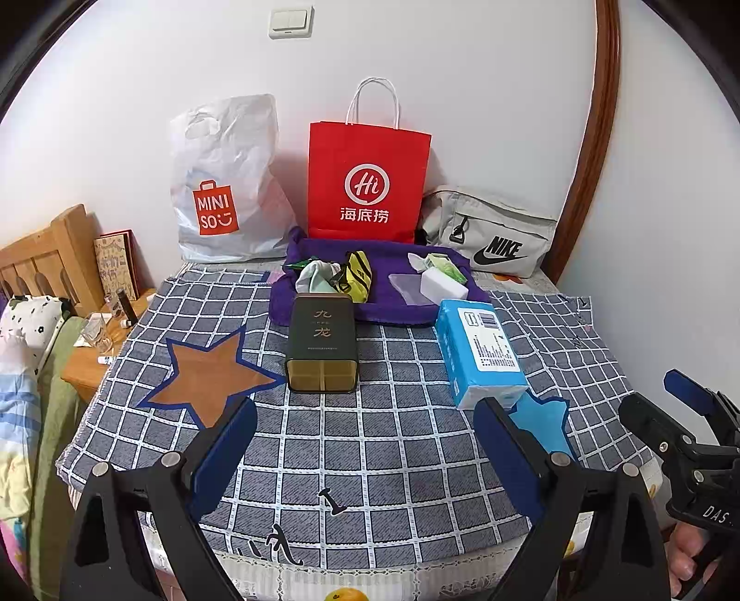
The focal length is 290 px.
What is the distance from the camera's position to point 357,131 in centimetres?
43.3

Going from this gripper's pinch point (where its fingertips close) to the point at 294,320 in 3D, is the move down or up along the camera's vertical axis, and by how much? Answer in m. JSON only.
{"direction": "up", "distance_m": 0.035}

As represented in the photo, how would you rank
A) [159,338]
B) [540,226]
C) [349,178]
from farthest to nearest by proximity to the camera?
[540,226] > [349,178] > [159,338]

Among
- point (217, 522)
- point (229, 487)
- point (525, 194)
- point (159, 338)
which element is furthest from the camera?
point (525, 194)

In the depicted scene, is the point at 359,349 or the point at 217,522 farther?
the point at 359,349

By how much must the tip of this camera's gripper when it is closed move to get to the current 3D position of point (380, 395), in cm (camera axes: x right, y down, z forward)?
(1.9, 5.6, 20.7)

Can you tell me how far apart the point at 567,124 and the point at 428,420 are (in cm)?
83.1

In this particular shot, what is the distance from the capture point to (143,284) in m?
0.700

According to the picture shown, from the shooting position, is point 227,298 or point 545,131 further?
point 545,131

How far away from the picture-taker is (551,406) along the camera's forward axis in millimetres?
329

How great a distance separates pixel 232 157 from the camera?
371 millimetres

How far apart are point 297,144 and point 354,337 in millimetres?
475

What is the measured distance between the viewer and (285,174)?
0.571m

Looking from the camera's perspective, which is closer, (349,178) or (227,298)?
(227,298)

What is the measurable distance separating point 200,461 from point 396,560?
227mm

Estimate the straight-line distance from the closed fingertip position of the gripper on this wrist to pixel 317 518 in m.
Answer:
0.177

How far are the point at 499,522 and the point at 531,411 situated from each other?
0.545ft

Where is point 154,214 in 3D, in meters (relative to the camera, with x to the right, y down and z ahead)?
(-0.571, -0.289, 0.574)

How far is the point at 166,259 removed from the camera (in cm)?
66.6

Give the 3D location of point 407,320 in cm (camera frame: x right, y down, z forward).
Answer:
(6.3, -0.1, 42.0)

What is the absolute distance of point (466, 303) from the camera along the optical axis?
0.404m

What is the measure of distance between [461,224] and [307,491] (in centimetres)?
55.6

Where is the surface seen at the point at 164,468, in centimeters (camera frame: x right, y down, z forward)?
(-5.8, 4.3, 5.9)

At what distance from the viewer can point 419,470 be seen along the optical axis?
26.5 centimetres

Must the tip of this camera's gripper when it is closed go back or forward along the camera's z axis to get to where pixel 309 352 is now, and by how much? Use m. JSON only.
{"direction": "forward", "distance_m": 0.166}

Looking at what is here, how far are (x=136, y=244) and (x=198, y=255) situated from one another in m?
0.367

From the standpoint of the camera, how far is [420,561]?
0.187 metres
